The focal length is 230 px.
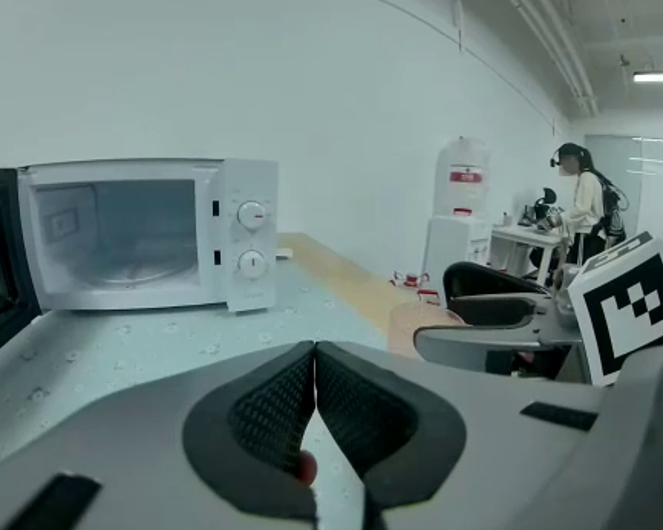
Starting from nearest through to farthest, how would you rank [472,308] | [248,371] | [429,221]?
[248,371], [472,308], [429,221]

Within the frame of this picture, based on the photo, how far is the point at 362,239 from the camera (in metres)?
1.234

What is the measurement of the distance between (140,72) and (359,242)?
1283 millimetres

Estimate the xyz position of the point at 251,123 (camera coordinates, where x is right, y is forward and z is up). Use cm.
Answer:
(-32.4, 80.4, 58.0)

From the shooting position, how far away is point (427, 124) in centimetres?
122.2

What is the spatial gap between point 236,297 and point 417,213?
1.281m

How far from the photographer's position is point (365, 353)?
3.91 inches

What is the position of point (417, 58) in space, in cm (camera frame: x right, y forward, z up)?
(56.4, 105.2, 123.2)

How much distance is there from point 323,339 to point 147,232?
1.672 feet

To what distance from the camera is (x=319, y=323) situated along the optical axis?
14.85 inches

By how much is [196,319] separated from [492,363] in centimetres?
38.2

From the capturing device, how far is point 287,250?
680mm

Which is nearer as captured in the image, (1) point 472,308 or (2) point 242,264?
(1) point 472,308

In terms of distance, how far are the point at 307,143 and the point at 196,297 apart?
0.853 meters

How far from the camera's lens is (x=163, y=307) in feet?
1.125

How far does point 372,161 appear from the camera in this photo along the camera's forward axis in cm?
112.0

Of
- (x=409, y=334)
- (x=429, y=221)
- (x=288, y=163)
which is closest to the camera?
(x=409, y=334)

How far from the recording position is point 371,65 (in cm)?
94.4

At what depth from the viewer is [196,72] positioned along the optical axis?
63.0cm

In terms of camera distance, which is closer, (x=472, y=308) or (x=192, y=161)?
(x=472, y=308)

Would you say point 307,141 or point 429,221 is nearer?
point 307,141

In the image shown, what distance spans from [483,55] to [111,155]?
8.752ft

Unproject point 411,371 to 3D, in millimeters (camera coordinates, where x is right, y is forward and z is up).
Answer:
(29, 82, -40)
